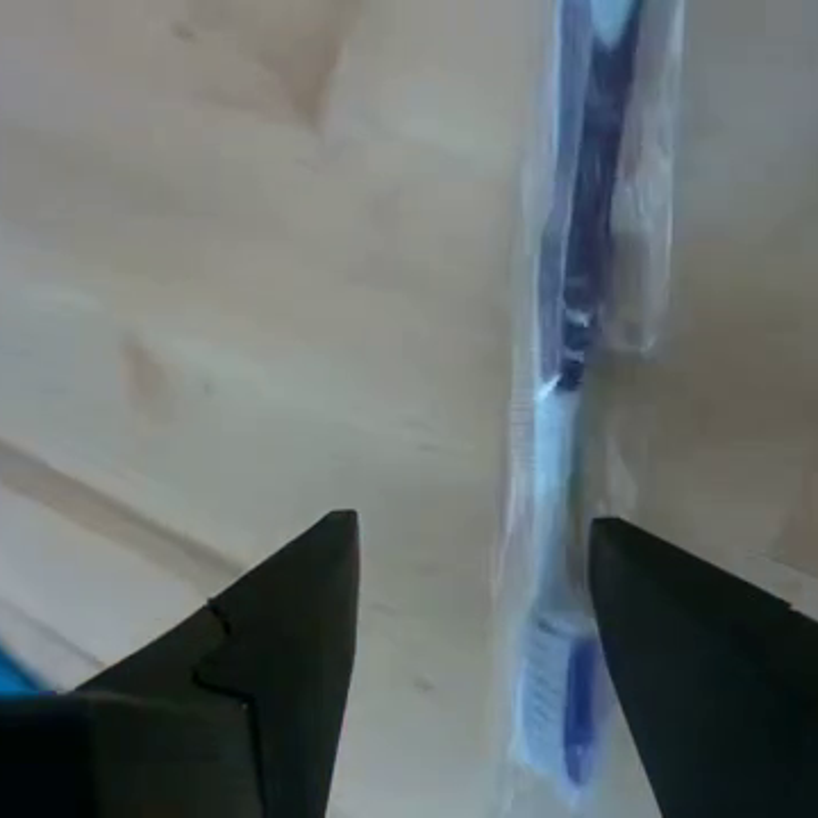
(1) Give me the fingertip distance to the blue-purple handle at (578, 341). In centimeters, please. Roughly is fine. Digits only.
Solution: 4
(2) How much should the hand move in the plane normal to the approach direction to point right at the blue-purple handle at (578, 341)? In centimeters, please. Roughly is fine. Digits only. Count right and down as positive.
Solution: 2, -3
